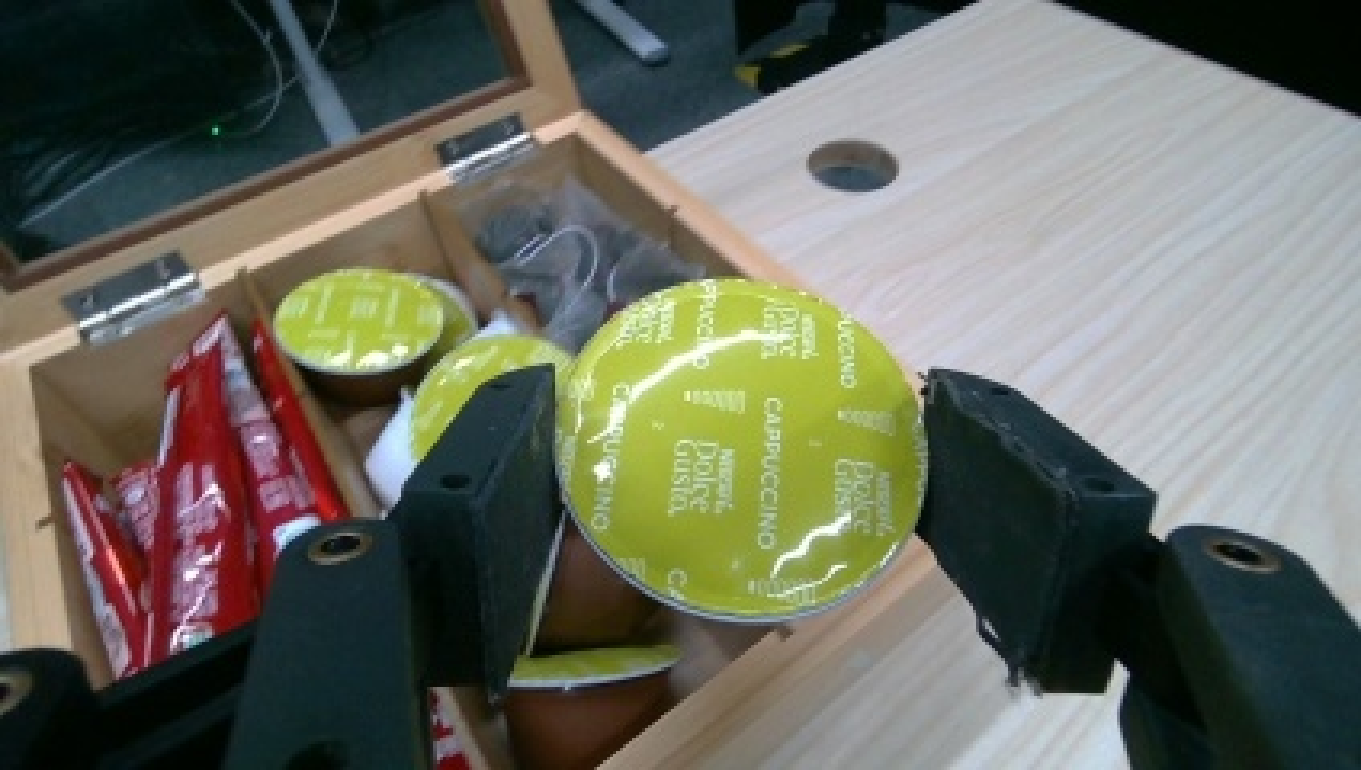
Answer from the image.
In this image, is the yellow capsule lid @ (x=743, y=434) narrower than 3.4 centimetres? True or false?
false
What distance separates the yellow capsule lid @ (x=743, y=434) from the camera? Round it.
8 centimetres
